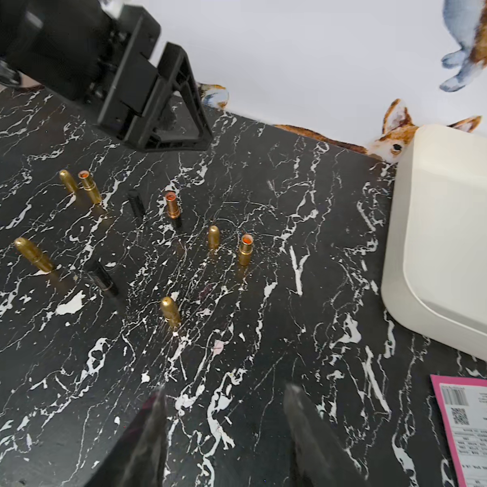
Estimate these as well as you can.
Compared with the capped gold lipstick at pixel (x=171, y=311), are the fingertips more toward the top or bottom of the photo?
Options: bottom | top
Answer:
bottom
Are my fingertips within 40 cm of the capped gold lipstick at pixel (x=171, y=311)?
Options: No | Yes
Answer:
Yes
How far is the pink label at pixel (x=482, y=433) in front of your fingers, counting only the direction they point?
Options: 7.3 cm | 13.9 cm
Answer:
13.9 cm
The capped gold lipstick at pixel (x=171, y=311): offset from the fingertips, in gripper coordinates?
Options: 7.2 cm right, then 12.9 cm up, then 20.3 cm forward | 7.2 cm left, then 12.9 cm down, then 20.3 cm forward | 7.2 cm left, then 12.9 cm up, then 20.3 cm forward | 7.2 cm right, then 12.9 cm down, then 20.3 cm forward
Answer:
7.2 cm left, then 12.9 cm down, then 20.3 cm forward
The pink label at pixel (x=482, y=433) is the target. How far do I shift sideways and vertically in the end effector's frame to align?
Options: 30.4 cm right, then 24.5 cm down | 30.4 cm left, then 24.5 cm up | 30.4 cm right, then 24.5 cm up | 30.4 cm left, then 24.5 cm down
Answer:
30.4 cm right, then 24.5 cm down
